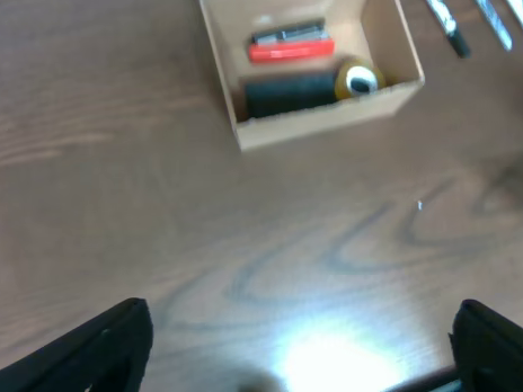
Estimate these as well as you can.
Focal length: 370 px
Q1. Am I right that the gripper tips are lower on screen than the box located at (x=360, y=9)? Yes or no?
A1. yes

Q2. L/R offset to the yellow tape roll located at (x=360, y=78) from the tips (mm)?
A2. right 69 mm

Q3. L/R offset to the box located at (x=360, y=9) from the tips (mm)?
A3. right 73 mm

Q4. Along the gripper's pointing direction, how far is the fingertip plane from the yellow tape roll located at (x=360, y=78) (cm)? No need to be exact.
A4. 36 cm

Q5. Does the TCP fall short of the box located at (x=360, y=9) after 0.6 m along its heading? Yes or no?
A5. no

